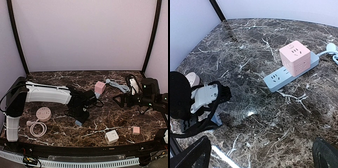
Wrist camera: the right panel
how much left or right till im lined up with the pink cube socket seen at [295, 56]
8 centimetres to the right
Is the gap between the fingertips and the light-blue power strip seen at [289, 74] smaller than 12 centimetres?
no
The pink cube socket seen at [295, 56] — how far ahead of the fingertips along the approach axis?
21 centimetres
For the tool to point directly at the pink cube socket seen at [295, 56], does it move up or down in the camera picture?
up
